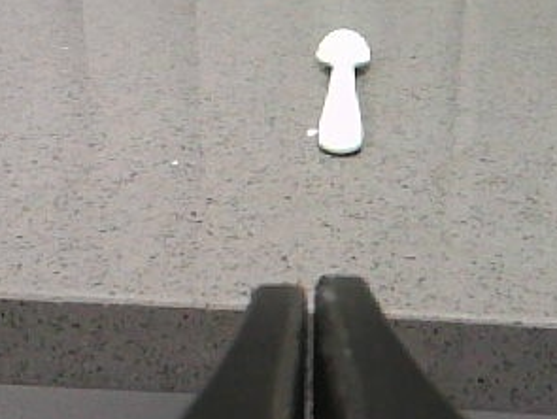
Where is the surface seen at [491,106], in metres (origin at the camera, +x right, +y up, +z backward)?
(0.116, 0.056, -0.509)

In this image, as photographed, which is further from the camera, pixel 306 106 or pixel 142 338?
pixel 306 106

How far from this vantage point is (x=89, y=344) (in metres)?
0.350

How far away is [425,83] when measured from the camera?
0.541 metres

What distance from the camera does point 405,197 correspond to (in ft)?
1.358

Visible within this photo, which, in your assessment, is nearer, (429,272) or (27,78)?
(429,272)

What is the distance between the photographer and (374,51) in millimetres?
589

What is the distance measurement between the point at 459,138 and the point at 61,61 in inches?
9.49

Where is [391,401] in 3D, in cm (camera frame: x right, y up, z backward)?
(1.1, -1.8, -9.1)

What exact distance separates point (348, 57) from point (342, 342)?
1.488ft

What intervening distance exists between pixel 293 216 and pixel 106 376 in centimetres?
9.8

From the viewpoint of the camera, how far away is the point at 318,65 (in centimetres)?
56.1

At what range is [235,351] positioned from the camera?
100mm

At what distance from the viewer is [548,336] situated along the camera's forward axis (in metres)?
0.336

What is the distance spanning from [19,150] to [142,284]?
0.133m

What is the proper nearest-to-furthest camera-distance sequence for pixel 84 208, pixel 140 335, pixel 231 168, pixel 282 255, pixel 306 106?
pixel 140 335 < pixel 282 255 < pixel 84 208 < pixel 231 168 < pixel 306 106

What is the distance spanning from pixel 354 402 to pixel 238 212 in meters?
0.307

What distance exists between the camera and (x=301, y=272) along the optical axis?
1.174 feet

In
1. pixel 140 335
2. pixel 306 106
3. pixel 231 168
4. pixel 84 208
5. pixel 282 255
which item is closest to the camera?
pixel 140 335

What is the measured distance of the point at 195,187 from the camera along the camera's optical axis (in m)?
0.416

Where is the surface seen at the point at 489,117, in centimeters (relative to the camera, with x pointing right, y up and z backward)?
(11.2, 4.8, -49.5)

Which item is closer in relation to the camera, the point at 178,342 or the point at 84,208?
the point at 178,342

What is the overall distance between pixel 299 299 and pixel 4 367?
26.8cm
